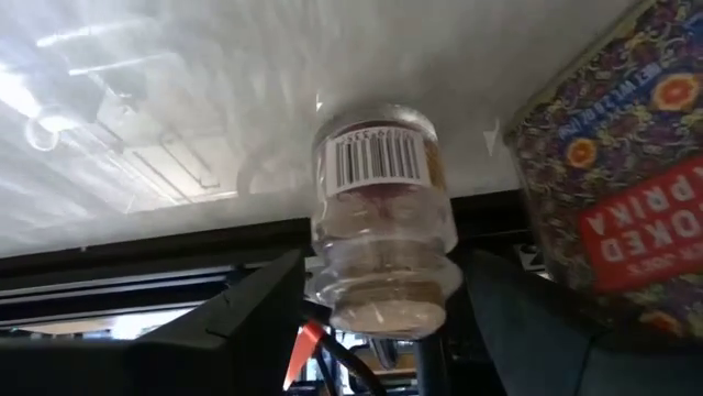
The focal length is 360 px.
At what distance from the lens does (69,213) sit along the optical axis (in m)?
0.15

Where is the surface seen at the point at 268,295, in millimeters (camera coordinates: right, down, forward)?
(-18, 20, 74)

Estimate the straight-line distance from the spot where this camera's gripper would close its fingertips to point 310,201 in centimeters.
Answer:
5.6

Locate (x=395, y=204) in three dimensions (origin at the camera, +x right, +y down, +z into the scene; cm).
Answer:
(1.1, 0.1, 9.1)

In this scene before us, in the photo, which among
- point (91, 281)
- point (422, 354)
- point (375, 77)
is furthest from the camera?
point (91, 281)

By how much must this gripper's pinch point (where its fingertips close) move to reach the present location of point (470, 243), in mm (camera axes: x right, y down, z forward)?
(40, -1, 45)

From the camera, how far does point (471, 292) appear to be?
0.335 ft

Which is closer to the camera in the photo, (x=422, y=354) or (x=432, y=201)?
(x=432, y=201)

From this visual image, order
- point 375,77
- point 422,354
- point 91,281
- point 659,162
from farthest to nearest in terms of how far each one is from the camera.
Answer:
1. point 91,281
2. point 422,354
3. point 375,77
4. point 659,162

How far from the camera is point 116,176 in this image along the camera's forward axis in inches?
5.14

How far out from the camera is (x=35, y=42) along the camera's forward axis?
0.275ft

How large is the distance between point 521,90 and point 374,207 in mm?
58

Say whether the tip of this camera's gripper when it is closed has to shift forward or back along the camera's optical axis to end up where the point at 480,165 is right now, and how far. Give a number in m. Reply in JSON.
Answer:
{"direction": "forward", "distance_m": 0.028}

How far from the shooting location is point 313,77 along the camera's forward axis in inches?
3.85

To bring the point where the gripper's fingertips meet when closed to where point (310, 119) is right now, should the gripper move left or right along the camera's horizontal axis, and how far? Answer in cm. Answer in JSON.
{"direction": "left", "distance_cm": 2.4}

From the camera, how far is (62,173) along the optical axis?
127 millimetres

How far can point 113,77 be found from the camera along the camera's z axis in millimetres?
94

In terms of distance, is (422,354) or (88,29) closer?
(88,29)

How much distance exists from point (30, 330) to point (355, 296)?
31.4cm

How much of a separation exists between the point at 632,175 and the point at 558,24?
4.1 cm

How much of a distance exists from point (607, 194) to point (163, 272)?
7.29 inches

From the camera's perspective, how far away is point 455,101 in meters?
0.11

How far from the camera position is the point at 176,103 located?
0.10 m

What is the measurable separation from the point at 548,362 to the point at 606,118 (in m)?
0.06

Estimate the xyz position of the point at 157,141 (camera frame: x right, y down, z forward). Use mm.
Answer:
(-64, -20, 116)

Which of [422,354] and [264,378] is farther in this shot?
[422,354]
